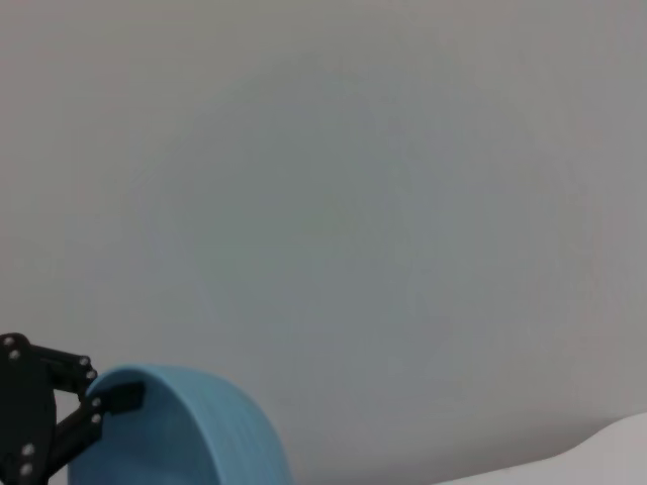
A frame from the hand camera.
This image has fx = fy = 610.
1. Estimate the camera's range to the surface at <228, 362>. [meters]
Roughly 0.521 m.
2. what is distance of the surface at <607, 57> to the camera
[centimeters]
Depth: 34.5 cm.
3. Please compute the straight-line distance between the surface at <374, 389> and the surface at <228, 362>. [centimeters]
Approximately 12.7 cm.
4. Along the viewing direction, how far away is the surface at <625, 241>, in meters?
That's 0.384 m.
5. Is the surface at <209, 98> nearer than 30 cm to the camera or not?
No
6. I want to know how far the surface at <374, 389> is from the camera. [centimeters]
I'd say 48.6 cm.
